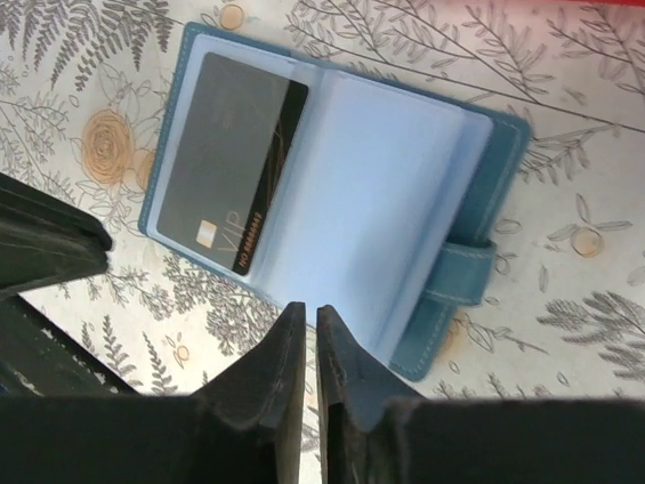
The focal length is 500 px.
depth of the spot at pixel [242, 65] Approx. 0.208 m
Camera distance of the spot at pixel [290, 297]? Approx. 0.204 m
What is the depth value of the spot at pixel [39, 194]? Approx. 0.127 m
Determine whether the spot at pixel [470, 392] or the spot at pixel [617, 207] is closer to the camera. The spot at pixel [617, 207]
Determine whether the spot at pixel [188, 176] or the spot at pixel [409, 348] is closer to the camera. The spot at pixel [409, 348]
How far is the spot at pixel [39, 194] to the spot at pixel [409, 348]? Approx. 0.134 m
